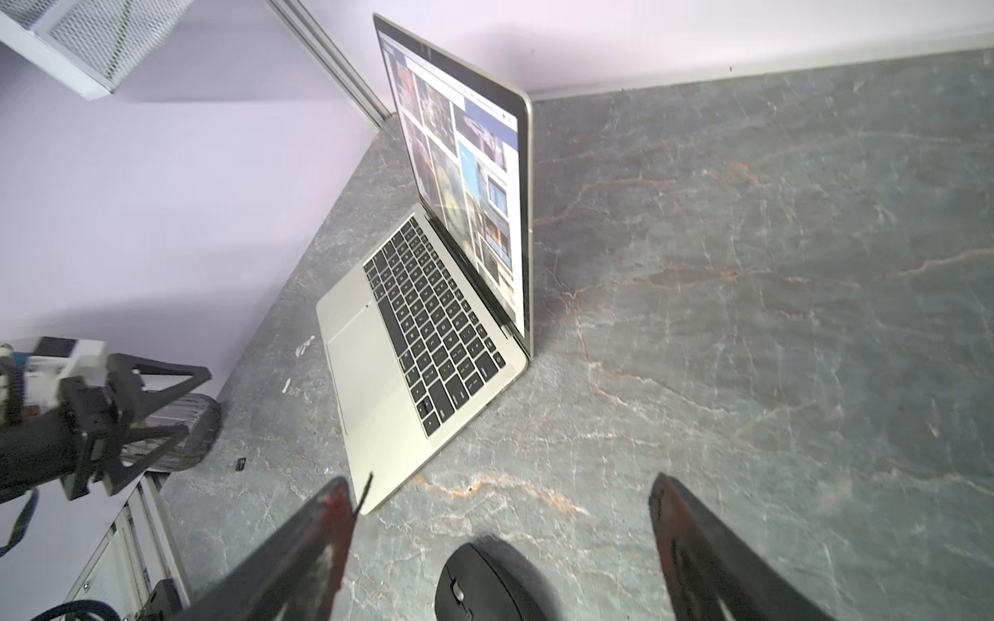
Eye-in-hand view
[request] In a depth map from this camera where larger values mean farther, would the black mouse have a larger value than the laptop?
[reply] no
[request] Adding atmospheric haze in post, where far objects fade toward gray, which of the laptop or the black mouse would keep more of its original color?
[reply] the black mouse
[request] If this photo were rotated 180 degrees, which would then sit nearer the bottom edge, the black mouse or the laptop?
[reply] the laptop
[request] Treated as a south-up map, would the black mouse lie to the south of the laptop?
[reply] no
